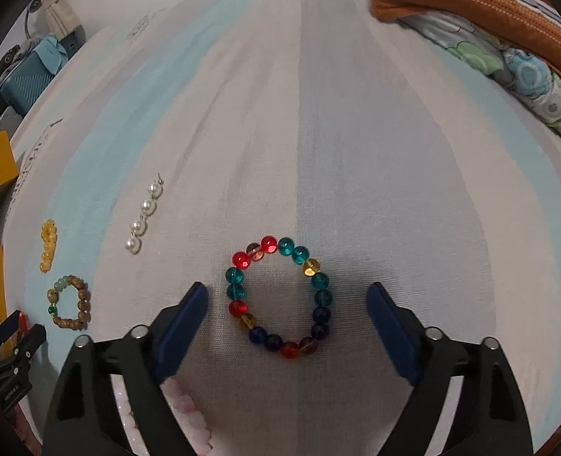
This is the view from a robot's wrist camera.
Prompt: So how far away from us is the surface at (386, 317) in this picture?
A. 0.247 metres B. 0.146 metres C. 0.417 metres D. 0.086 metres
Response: D

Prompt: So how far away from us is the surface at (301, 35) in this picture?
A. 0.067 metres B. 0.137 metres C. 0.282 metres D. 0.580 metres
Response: C

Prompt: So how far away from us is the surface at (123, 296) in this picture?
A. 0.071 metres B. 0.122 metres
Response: B

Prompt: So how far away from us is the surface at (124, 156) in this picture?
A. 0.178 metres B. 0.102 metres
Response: A

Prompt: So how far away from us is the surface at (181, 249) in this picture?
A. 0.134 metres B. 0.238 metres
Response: A

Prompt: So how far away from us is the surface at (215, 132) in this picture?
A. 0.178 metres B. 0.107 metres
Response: A

